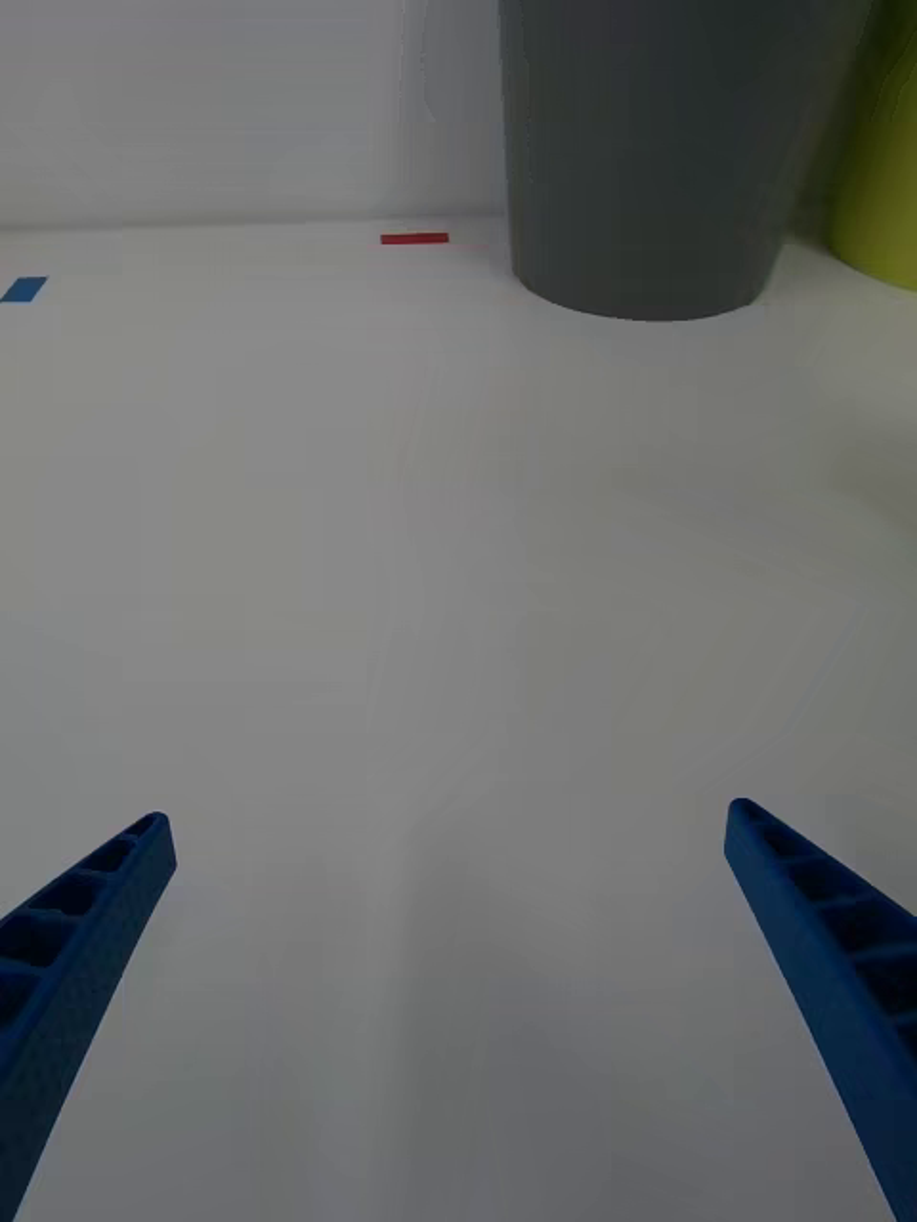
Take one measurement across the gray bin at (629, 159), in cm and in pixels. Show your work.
Physical size: about 15.1 cm
Opposite edges: (509, 160), (807, 160)
Size in pixels = 807 - 509 = 298 px
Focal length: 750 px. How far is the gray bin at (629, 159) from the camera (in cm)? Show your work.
Depth = focal length * physical size / size in pixels = 750 * 15.1 / 298 = 38.0 cm
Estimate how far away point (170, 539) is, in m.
0.283
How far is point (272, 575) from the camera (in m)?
0.267
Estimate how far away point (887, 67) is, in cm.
40.5
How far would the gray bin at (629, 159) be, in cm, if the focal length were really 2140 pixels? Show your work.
Depth = focal length * physical size / size in pixels = 2140 * 15.1 / 298 = 108.4 cm
